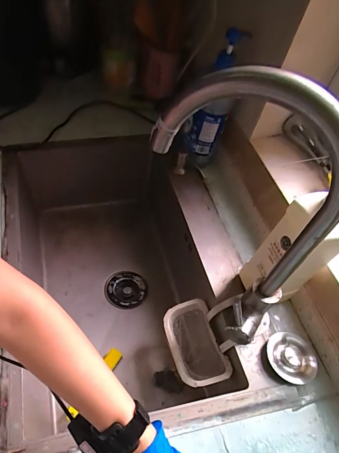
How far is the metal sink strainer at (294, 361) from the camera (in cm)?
49.2
